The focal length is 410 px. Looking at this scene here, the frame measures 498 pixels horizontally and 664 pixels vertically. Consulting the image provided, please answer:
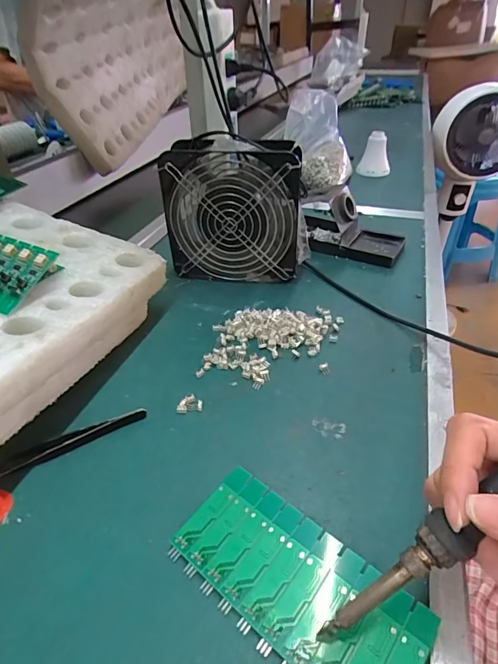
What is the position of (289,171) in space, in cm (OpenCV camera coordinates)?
(4.1, -15.9, 40.3)

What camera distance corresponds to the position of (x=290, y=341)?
39.5cm

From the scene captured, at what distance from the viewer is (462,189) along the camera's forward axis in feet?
4.266

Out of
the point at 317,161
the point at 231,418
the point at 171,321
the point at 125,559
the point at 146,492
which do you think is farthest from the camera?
the point at 317,161

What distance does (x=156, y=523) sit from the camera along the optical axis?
0.855ft

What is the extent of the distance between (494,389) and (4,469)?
1464 mm

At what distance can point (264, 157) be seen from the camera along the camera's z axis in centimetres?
40.4

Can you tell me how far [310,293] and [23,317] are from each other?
0.951ft

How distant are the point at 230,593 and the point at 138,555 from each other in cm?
6.1

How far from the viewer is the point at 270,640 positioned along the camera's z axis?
0.679 feet

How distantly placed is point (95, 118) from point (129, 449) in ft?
2.036

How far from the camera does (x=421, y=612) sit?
0.207m

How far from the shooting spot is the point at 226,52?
1.866ft

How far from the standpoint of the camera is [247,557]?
23.6 centimetres

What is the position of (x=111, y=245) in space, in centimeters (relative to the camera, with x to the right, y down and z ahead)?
(-14.1, -8.8, 41.3)

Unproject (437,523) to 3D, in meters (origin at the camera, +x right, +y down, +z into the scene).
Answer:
(0.088, 0.089, 0.189)

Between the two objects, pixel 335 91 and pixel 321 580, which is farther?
pixel 335 91

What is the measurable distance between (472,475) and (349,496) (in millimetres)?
106

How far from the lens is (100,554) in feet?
0.811

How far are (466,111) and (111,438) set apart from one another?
4.412ft

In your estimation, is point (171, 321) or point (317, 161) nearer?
point (171, 321)

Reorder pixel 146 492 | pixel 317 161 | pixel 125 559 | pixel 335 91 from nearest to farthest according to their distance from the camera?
pixel 125 559
pixel 146 492
pixel 317 161
pixel 335 91

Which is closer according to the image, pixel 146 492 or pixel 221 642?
pixel 221 642
